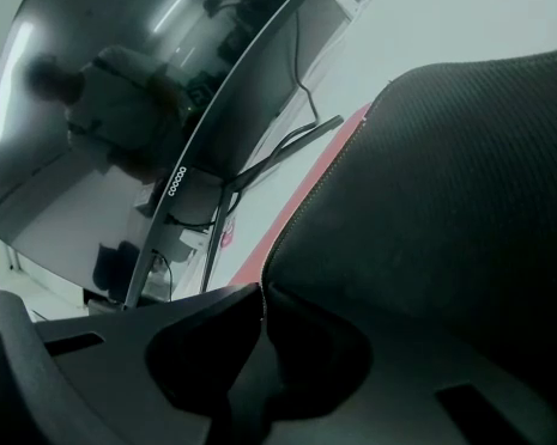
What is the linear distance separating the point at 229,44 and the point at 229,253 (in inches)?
10.88

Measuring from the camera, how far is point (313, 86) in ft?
0.842

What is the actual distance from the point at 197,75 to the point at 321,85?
0.189 m

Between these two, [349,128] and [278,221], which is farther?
[278,221]

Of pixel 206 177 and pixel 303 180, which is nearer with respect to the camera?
pixel 303 180

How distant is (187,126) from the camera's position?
0.176 meters

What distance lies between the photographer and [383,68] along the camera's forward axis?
138 millimetres

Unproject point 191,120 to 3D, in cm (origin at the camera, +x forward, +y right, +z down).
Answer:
(17.4, -10.0, -11.6)

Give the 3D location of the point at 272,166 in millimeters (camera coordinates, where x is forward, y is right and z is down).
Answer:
(255, -8, -80)

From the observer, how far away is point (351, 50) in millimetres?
198

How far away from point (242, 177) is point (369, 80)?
0.215 meters

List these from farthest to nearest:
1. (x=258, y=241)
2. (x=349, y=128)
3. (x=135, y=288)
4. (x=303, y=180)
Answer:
(x=135, y=288) → (x=258, y=241) → (x=303, y=180) → (x=349, y=128)

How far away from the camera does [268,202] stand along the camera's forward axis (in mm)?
229

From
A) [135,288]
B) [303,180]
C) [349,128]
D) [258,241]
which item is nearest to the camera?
[349,128]

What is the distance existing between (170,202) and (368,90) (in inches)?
10.72

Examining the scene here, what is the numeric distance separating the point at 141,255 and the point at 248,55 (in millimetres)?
321

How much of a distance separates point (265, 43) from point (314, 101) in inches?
4.44

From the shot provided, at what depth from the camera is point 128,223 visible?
0.705 feet

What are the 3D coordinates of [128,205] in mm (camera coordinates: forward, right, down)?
(201, -202, -17)

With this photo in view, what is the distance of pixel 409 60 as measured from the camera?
112 mm

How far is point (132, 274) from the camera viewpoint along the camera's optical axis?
0.266 meters

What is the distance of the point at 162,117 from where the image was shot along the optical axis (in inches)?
6.32

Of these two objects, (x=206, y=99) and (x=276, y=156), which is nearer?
(x=206, y=99)
